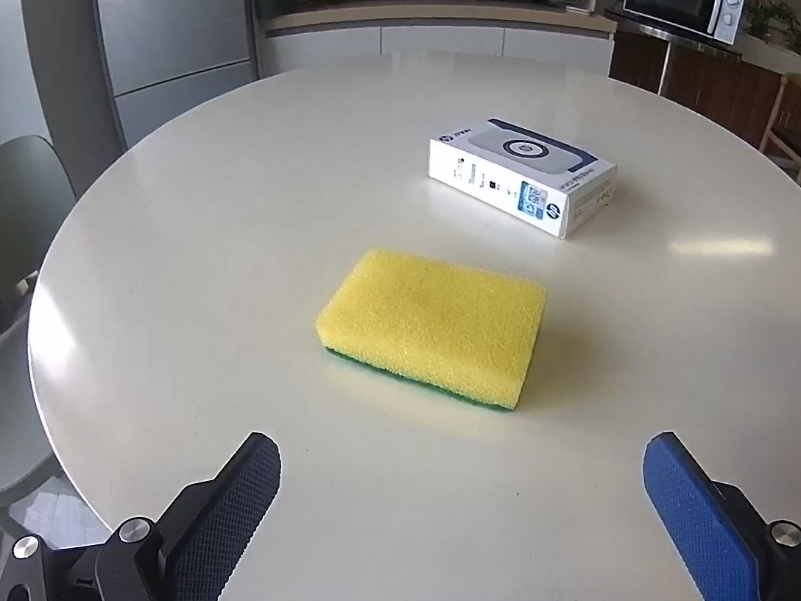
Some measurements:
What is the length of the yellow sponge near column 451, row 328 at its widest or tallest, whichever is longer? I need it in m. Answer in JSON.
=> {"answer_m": 0.090}
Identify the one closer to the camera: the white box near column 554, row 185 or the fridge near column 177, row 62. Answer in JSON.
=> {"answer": "white box"}
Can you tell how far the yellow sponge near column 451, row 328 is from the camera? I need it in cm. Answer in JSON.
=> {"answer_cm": 18.6}
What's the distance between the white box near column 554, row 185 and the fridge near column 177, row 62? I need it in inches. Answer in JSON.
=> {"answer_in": 54.0}
